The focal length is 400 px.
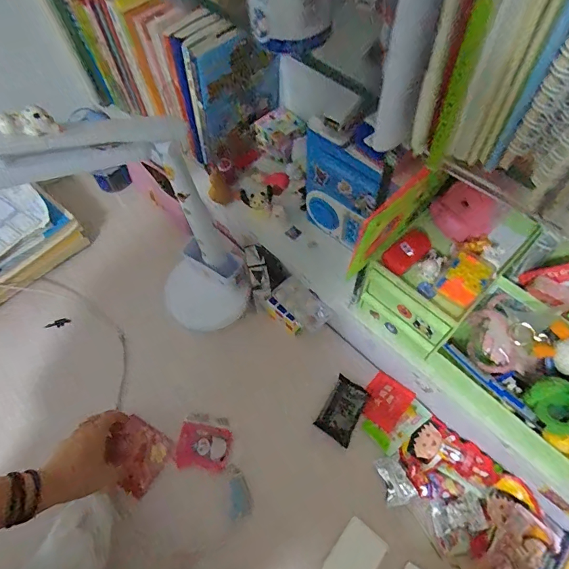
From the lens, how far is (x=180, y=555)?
0.492 meters

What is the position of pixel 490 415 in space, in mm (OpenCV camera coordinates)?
(234, 149, 451)

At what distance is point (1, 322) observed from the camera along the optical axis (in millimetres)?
665

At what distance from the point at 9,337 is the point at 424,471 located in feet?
2.191

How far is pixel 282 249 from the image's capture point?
59.8cm

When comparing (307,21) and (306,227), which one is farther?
(306,227)

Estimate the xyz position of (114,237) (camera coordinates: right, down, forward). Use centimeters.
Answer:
(-33.6, -9.3, 78.9)

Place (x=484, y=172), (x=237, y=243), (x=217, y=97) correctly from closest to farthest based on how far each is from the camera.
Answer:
(x=484, y=172)
(x=217, y=97)
(x=237, y=243)

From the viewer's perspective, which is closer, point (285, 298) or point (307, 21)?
point (307, 21)

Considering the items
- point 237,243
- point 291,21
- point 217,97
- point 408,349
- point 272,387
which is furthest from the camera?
point 272,387

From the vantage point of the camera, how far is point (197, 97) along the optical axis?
0.523m

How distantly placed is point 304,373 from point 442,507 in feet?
1.298

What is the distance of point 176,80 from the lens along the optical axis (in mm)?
541

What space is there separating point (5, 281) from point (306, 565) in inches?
23.49

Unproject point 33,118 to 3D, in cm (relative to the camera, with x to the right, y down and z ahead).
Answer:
(-19.8, -13.1, 31.5)

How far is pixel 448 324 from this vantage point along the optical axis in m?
0.386

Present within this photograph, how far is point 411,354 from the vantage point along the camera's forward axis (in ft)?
1.575

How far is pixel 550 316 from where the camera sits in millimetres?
417

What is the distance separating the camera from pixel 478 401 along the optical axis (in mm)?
452

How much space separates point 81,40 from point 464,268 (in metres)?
0.651

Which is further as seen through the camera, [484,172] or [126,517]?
[126,517]

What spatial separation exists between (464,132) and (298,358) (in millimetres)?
679

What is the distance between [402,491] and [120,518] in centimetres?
36.4
